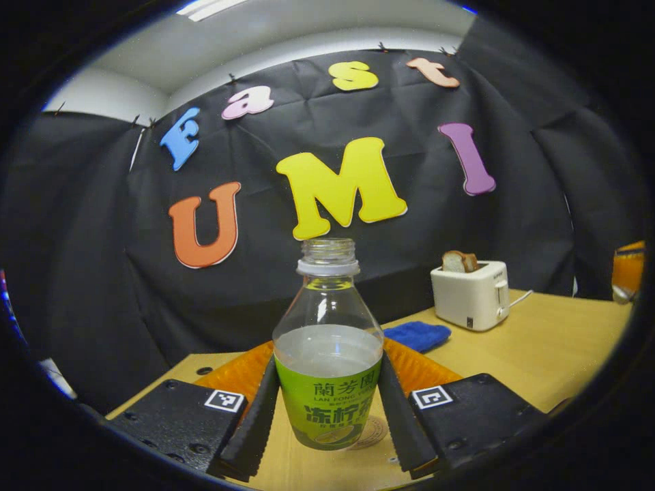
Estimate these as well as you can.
**Question:** Compare the depth of the point at 384,365 and the point at 213,158; which is closer to the camera?
**Answer:** the point at 384,365

**Question:** Roughly how far is the point at 247,291 from the point at 484,228 in the actual scene?
**Answer:** 78 cm

**Question:** the depth at the point at 182,271?
**Answer:** 59 cm

